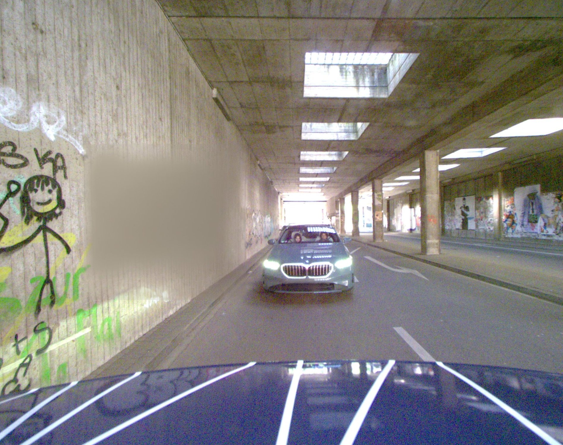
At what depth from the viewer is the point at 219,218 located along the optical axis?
7.45m

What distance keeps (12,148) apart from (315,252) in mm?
4933

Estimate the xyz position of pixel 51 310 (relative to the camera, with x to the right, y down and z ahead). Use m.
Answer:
(-1.97, 0.76, 2.48)

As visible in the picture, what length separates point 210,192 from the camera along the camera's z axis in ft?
22.3

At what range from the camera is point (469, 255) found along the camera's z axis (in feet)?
36.7

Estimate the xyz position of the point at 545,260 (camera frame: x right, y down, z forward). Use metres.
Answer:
(9.91, 1.44, 9.39)

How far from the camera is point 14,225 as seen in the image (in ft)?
7.18

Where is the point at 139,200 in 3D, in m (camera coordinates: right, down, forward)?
(-1.90, -0.30, 3.79)

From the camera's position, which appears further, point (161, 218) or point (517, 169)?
point (517, 169)

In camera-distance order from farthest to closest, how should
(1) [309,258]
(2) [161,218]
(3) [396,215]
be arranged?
(3) [396,215] → (1) [309,258] → (2) [161,218]

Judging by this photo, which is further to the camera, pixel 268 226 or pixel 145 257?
pixel 268 226

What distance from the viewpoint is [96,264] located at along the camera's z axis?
2999 mm

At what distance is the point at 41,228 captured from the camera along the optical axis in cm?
239

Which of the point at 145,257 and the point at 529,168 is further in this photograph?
the point at 529,168

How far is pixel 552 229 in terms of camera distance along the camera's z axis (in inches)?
517

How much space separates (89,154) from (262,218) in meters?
13.2

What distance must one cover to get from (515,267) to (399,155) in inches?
265

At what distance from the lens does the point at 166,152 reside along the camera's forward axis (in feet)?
15.1

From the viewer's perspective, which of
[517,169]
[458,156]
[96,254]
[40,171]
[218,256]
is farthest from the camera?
[517,169]

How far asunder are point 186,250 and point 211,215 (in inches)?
66.1

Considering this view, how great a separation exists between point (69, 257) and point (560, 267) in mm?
12057

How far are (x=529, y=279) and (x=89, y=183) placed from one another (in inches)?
344

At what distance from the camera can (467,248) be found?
13.8m
